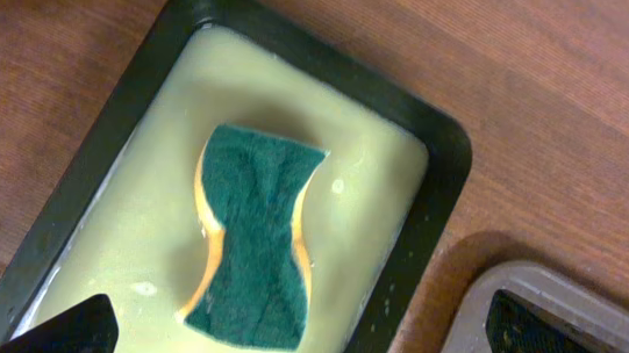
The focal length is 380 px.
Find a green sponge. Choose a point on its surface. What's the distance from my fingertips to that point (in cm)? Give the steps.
Where the fingertips would meet: at (300, 313), depth: about 9.5 cm
Green sponge: at (248, 305), depth: about 20.2 cm
Ahead = object depth - fingertip depth = 20.2 - 9.5 = 10.7 cm
Right of the fingertips: about -2.9 cm
Down from the fingertips: about 3.4 cm
Distance = sqrt(ahead^2 + right^2 + down^2) = sqrt(10.7^2 + (-2.9)^2 + 3.4^2) = 11.6 cm
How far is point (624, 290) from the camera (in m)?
0.284
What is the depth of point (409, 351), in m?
0.250
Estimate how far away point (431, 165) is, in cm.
24.8
